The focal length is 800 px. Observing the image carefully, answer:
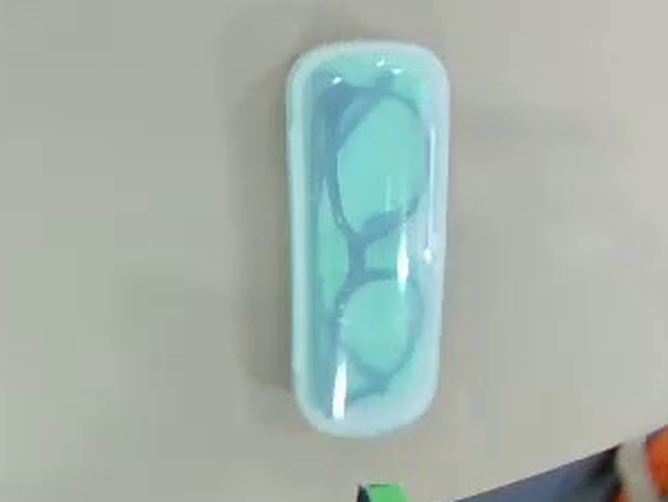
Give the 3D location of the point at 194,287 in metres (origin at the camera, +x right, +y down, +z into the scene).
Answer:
(-0.057, 0.015, 0.325)

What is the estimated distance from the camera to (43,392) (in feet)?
1.057

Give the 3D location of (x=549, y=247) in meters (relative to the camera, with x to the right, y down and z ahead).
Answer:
(0.101, -0.002, 0.368)

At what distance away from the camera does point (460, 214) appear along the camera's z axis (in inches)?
13.72

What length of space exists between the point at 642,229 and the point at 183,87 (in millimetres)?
232

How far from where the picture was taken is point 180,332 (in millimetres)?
330

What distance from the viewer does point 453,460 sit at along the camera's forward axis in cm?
39.6

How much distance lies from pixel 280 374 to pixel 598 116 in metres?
0.185

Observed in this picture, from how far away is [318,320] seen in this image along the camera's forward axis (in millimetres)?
314

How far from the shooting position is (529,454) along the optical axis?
0.410 metres

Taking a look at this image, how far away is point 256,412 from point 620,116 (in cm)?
21.5

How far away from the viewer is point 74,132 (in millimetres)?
291

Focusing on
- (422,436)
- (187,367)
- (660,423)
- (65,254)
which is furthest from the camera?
(660,423)

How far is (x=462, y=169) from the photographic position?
342 millimetres

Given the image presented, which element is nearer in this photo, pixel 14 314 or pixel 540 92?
pixel 14 314

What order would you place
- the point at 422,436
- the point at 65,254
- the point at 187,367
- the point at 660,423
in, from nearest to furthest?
the point at 65,254 < the point at 187,367 < the point at 422,436 < the point at 660,423

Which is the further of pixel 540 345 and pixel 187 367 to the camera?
pixel 540 345

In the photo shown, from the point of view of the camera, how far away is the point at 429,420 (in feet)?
1.256

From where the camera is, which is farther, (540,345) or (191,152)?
(540,345)

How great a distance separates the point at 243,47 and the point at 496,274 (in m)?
0.153

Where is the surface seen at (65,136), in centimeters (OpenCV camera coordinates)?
(-10.0, -4.4, 29.0)

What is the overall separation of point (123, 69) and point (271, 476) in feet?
0.650

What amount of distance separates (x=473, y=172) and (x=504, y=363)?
0.098 m
